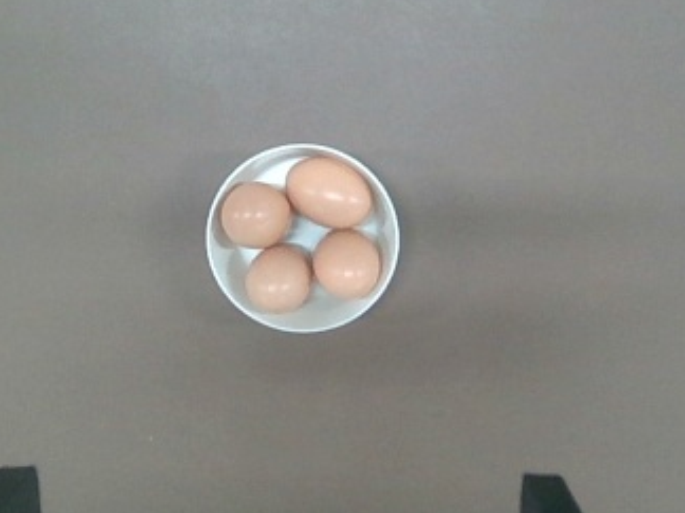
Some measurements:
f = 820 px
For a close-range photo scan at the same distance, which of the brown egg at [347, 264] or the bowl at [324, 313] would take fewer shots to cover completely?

The brown egg.

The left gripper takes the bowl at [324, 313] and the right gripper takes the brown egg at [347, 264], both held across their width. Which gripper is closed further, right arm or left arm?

Right arm.

